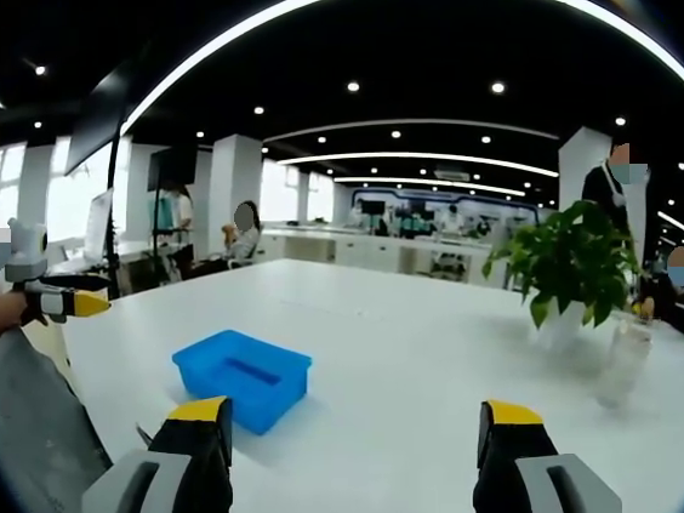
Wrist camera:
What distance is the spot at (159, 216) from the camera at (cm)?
Approx. 158.8 centimeters.

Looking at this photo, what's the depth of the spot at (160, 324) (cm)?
Approx. 46.9 centimeters.

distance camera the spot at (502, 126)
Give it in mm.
Approx. 2914 millimeters.

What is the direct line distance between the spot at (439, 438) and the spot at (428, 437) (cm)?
Approx. 1.4 centimeters.

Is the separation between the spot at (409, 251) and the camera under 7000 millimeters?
Yes.

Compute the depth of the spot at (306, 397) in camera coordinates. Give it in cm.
Approx. 30.7 centimeters.

